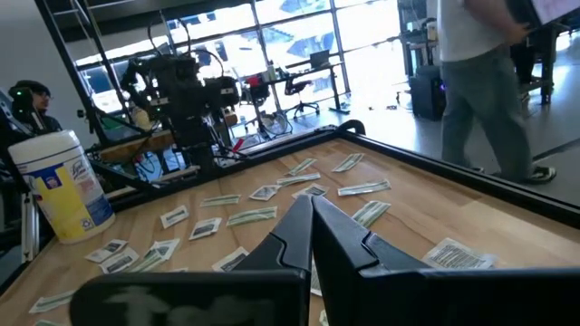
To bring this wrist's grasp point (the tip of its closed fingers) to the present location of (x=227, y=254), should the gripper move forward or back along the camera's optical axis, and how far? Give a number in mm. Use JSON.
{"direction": "forward", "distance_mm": 319}

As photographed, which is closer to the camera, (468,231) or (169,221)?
(468,231)

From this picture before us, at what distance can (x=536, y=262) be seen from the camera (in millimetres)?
288

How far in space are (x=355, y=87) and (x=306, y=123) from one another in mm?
1290

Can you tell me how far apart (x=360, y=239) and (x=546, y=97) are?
4.131 m

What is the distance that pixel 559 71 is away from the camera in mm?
3763

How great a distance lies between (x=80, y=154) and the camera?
57.8cm

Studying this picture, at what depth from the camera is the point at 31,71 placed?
3.134 m

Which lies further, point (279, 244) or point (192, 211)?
point (192, 211)

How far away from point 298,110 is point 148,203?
4.195 meters

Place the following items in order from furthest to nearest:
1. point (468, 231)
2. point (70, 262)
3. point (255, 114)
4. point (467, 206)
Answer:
point (255, 114), point (70, 262), point (467, 206), point (468, 231)

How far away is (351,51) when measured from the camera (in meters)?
4.789

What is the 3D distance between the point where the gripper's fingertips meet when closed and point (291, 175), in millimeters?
539

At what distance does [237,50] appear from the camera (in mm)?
4617

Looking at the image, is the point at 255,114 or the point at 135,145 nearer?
the point at 135,145

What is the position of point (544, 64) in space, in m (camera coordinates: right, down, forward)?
(2.628, -0.983, 3.008)

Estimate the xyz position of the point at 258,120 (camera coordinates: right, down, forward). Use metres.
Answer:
(-0.430, -0.565, 4.233)

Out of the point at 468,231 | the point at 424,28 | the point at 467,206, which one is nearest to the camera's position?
the point at 468,231

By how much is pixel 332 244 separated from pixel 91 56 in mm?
4925

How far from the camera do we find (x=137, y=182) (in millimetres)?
719

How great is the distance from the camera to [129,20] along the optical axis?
14.287 feet

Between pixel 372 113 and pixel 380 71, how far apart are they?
1.139 m

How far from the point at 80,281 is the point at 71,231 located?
167 mm

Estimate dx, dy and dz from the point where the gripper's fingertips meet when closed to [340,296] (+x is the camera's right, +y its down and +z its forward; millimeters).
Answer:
(2, 15, -36)

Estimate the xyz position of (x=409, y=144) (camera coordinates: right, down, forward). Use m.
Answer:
(1.187, -0.158, 2.908)

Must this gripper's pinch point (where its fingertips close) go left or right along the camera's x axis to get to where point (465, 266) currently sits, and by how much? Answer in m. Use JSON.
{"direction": "right", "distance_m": 0.173}

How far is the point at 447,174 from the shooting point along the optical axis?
478 mm
